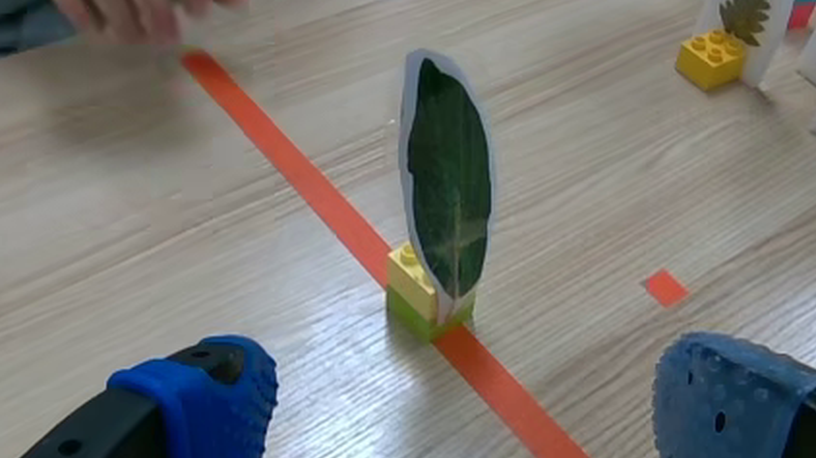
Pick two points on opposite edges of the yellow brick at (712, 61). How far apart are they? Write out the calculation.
True size ≈ 3.6 cm
Edges: (703, 36), (721, 84)
Size in pixels = √((721 − 703)² + (84 − 36)²) = 51 px
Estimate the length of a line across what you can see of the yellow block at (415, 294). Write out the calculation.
True size ≈ 3.8 cm
Edges: (393, 252), (430, 322)
Size in pixels = √((430 − 393)² + (322 − 252)²) = 79 px
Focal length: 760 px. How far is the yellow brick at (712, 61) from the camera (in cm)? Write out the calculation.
Distance from the camera = focal length × true size / size in pixels = 760 × 3.6 / 51 = 53.6 cm
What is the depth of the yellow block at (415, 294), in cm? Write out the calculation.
Distance from the camera = focal length × true size / size in pixels = 760 × 3.8 / 79 = 36.6 cm
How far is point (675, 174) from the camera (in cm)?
46.6
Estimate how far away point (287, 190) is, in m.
0.442
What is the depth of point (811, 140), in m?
0.493
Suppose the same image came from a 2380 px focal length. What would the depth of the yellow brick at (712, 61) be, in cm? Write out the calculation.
Distance from the camera = focal length × true size / size in pixels = 2380 × 3.6 / 51 = 168.0 cm
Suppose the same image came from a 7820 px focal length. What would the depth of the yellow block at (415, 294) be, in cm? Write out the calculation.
Distance from the camera = focal length × true size / size in pixels = 7820 × 3.8 / 79 = 376.2 cm
